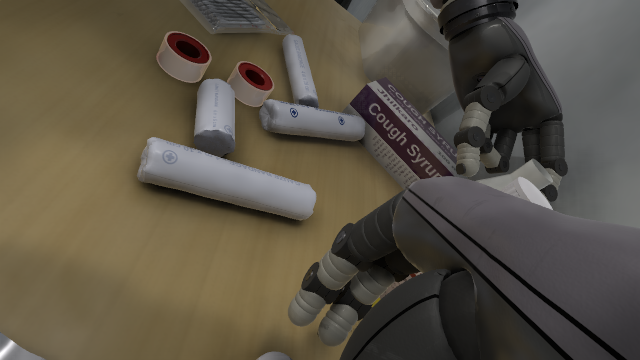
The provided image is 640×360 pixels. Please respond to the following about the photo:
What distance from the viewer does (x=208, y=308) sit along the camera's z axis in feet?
0.632

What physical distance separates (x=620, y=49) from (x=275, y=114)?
0.355 m

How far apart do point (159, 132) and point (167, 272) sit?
0.098m

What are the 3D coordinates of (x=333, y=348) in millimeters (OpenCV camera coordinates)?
(8, 100, 224)

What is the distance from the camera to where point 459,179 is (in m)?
0.114

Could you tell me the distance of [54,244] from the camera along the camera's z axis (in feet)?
0.551

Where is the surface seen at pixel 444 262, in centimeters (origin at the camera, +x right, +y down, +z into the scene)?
(2.8, 1.9, 8.5)

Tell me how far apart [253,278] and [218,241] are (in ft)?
0.098

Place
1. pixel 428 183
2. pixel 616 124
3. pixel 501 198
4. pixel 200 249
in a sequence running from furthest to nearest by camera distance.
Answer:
pixel 616 124 > pixel 200 249 > pixel 428 183 > pixel 501 198

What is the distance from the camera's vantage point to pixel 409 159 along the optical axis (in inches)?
15.22

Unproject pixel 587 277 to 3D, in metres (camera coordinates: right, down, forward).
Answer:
(0.037, 0.014, 0.053)

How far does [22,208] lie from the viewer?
0.169 metres

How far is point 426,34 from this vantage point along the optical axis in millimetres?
478

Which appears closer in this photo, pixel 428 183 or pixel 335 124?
pixel 428 183

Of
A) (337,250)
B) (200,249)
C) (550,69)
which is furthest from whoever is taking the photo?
(550,69)

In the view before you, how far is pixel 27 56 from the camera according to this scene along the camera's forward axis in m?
0.219

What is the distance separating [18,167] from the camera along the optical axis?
0.178m

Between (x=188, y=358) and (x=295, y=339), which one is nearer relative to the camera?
(x=188, y=358)

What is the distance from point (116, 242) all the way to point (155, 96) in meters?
0.118

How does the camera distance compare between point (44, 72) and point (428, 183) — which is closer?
point (428, 183)

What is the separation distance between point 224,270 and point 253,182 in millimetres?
56

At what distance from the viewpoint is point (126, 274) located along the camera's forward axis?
0.179 meters

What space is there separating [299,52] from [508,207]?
353mm
